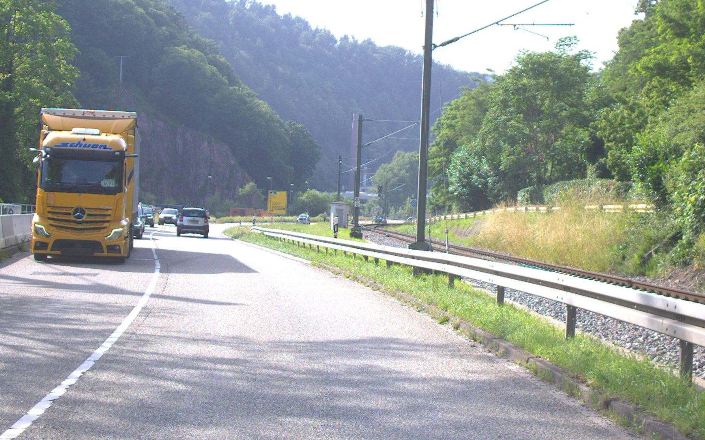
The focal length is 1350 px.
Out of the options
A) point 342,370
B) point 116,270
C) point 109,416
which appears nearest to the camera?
point 109,416

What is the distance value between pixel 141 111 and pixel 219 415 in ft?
94.7

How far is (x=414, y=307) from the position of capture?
21315 millimetres

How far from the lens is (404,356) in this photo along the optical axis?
14210mm

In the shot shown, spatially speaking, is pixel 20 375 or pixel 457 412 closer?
pixel 457 412

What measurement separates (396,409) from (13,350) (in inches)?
214

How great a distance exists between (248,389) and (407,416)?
1836 mm

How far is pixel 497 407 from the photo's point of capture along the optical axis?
1060cm

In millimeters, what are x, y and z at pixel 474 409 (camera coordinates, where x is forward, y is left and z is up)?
(10570, -950, -1470)

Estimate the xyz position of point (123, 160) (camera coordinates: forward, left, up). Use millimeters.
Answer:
(37406, 6339, 1645)

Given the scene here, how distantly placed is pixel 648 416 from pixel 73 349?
23.3ft

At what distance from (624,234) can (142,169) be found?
14.2m

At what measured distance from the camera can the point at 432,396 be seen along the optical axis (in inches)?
441

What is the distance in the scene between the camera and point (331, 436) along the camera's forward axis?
917cm

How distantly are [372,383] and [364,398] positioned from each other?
0.93 meters

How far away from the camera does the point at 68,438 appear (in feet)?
29.4

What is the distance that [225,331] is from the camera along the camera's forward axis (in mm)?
16744

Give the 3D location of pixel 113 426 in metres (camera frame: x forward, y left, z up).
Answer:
(9.42, 1.67, -1.44)

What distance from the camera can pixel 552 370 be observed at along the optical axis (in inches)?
493

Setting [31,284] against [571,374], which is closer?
[571,374]

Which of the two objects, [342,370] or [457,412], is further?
[342,370]

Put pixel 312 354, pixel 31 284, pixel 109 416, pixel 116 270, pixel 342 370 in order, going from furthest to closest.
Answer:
pixel 116 270 → pixel 31 284 → pixel 312 354 → pixel 342 370 → pixel 109 416

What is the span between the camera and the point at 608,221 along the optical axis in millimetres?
44291
